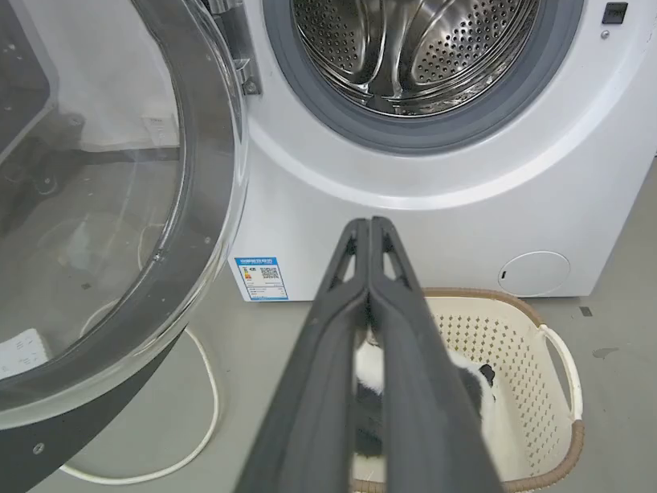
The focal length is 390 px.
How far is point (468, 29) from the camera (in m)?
0.48
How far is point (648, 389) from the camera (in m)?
0.57
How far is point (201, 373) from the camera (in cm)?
62.3
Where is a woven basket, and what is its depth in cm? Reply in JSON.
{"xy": [495, 331], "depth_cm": 54.7}
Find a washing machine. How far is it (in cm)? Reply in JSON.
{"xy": [474, 52], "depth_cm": 47.9}
